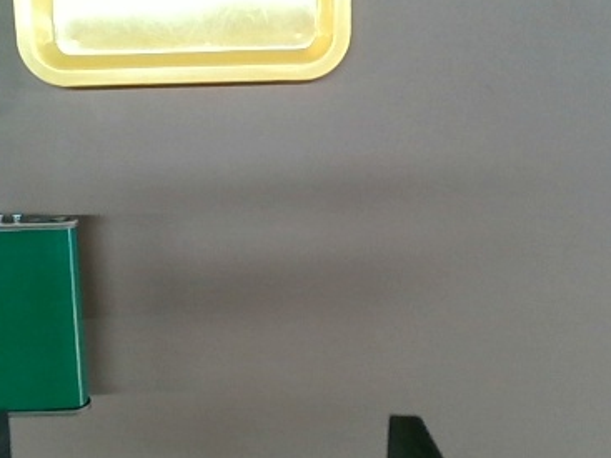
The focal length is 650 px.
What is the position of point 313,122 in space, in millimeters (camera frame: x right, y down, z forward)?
(6, -91, 549)

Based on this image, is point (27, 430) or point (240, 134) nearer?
point (240, 134)

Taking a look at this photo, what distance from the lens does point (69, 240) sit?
48.7 centimetres

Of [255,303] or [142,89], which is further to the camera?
[255,303]

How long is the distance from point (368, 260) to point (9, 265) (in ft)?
0.991

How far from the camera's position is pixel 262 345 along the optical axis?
59.0 centimetres

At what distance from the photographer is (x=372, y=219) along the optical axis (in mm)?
574

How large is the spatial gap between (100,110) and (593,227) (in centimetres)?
44.6

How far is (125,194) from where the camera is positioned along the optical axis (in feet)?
1.787

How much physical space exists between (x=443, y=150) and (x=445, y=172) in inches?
0.75

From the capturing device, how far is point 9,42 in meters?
0.505

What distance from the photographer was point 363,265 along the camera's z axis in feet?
1.914

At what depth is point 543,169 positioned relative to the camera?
58.2cm

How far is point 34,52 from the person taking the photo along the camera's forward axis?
0.489m

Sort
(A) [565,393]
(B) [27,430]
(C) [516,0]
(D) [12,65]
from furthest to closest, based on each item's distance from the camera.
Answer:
(A) [565,393], (B) [27,430], (C) [516,0], (D) [12,65]

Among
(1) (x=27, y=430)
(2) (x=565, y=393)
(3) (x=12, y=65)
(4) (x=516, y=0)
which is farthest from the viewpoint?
(2) (x=565, y=393)

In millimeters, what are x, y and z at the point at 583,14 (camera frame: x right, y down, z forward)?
(234, -182, 554)

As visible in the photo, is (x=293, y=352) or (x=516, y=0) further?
(x=293, y=352)

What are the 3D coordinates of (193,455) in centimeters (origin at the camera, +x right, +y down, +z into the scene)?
(-10.6, 21.2, 60.8)

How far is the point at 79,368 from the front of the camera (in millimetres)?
512

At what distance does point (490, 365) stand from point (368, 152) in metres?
0.232

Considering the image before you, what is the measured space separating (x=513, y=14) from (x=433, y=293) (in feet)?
0.823

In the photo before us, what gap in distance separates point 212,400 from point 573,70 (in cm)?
43.2
